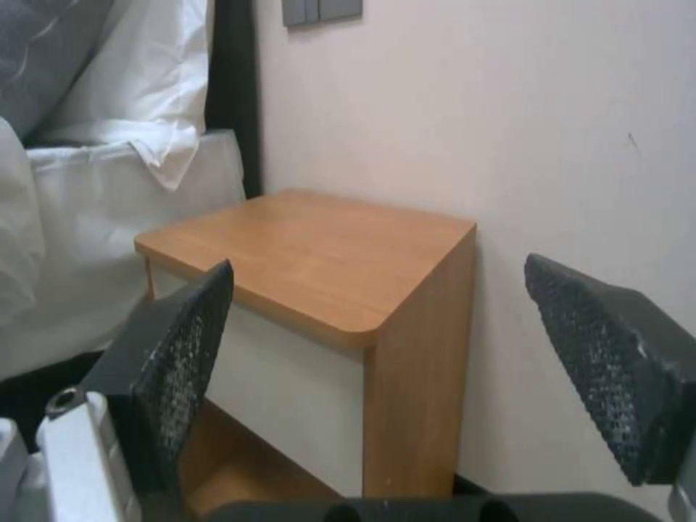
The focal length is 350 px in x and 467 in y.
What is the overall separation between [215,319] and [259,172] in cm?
72.7

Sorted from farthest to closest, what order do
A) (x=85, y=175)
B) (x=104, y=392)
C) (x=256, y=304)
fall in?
1. (x=85, y=175)
2. (x=256, y=304)
3. (x=104, y=392)

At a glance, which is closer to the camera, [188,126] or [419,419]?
[419,419]

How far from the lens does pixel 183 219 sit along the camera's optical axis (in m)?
0.64

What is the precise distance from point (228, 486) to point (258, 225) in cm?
39.0

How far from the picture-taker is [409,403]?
1.322ft

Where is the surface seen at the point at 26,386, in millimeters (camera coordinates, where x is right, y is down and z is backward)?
(-452, 132, -487)

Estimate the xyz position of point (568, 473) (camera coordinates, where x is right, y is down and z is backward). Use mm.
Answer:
(359, 259, -563)

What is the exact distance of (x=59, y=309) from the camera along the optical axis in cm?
49.5

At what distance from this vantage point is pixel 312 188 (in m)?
0.73

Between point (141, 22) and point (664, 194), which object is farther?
point (141, 22)

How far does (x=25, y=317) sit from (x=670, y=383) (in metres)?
0.64

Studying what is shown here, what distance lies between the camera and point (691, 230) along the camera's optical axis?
0.42 metres

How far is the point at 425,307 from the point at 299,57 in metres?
0.48

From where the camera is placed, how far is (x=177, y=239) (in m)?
0.51

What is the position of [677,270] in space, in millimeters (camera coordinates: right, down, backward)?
(415, 8, -435)

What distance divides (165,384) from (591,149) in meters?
0.54

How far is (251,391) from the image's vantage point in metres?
0.44

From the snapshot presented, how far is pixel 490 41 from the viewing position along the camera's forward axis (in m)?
0.50

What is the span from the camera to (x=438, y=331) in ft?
1.49

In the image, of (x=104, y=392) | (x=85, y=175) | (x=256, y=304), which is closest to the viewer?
(x=104, y=392)

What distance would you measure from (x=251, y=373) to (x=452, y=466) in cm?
41.2

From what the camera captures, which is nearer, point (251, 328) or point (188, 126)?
point (251, 328)
